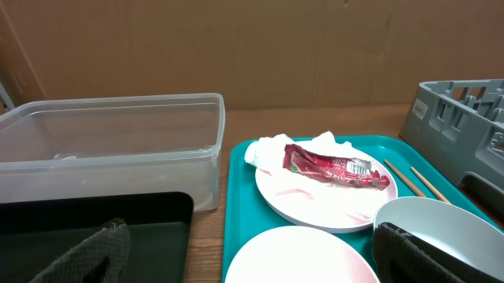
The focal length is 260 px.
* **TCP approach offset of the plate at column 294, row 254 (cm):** 9.1
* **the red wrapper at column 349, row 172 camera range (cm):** 33.8
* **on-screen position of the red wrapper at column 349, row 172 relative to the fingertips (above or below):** above
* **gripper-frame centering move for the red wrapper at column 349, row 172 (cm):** right by 12.7 and down by 11.2
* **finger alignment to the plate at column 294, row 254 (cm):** right by 3.8 and down by 12.0
